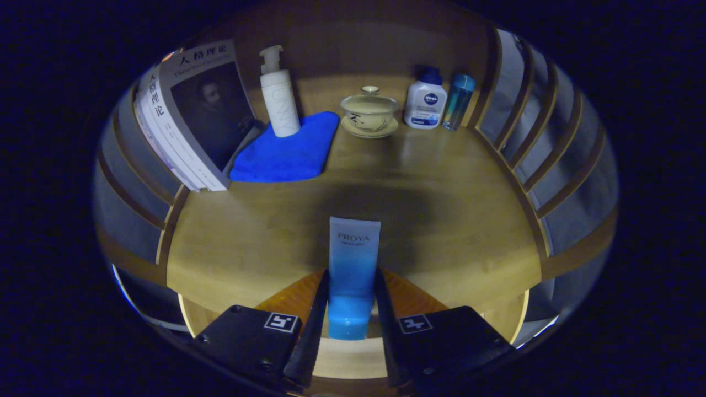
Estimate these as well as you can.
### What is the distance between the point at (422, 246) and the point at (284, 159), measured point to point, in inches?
7.0 inches

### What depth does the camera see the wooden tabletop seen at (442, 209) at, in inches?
6.5 inches

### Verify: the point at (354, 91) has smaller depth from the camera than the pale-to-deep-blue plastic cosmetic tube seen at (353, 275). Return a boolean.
false

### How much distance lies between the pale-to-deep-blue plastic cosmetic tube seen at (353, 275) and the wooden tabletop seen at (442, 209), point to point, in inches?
4.5 inches

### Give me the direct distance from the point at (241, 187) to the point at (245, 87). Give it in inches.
7.6 inches

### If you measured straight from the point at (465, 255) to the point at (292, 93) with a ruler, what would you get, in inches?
11.6 inches

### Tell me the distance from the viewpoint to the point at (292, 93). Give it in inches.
7.2 inches

